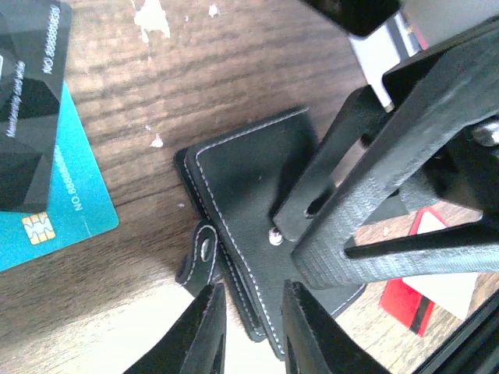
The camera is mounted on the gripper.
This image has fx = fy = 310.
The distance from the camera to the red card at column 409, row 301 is 213 mm.
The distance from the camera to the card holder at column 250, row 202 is 137 mm.
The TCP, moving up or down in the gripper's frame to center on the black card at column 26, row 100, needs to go 54 mm up.
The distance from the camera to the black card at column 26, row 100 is 116 mm.
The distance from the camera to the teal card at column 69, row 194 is 122 mm.
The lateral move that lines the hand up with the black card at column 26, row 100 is 87 mm left.
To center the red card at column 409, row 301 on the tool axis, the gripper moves 110 mm right and 89 mm down.
